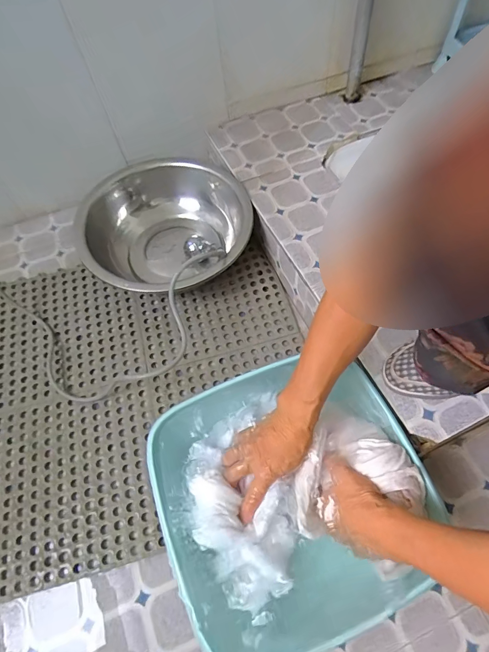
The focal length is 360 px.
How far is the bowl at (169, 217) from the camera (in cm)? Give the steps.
Edge pixels: (74, 226), (253, 226)
True span ≈ 36.5 cm
Span in pixels = 253 − 74 = 179 px
Distance from the camera = focal length × true span / span in pixels = 360 × 36.5 / 179 = 73.4 cm
